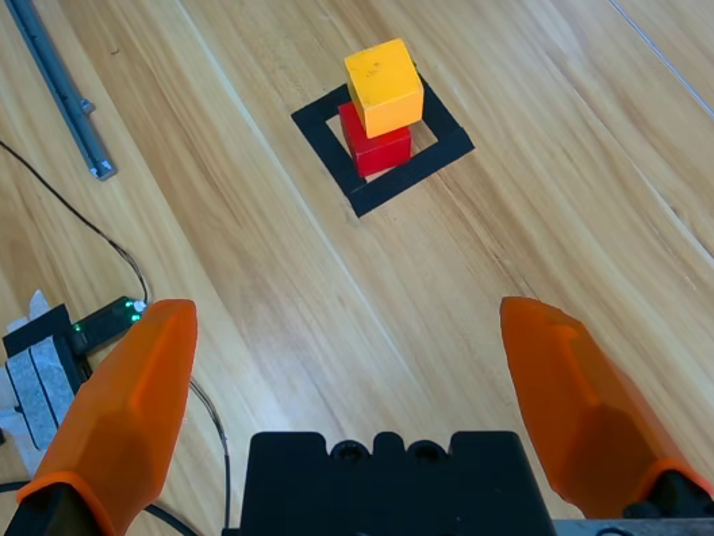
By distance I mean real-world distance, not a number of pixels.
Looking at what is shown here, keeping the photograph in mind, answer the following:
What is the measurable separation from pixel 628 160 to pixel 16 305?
0.476 meters

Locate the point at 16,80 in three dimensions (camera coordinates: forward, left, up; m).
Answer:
(0.445, 0.294, 0.162)

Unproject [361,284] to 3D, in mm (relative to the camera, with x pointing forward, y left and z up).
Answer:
(387, -3, -13)

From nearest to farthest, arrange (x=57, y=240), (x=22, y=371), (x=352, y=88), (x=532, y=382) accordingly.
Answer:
(x=532, y=382)
(x=352, y=88)
(x=22, y=371)
(x=57, y=240)

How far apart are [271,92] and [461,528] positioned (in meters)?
0.407

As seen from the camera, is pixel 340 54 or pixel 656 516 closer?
pixel 656 516

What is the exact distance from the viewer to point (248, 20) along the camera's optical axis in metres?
0.443

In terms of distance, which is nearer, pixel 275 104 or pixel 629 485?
pixel 629 485

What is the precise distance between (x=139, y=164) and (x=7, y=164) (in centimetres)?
11.8

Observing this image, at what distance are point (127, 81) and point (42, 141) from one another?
3.42 inches

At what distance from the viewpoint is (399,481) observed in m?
0.075

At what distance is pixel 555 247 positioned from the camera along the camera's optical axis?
385 mm

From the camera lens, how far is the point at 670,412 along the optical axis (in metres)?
0.355

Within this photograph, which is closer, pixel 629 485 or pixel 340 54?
pixel 629 485

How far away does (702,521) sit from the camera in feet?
0.259

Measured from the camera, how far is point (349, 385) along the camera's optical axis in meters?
0.371

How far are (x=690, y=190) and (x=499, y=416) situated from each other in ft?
0.690

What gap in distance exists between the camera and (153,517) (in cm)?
35.8

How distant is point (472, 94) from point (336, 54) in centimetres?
11.3

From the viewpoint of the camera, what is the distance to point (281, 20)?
0.441 metres

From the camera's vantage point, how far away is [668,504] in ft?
0.289

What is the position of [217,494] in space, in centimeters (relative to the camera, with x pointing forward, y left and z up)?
(36.0, 9.8, -15.9)

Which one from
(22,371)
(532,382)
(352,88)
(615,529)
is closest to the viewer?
(615,529)
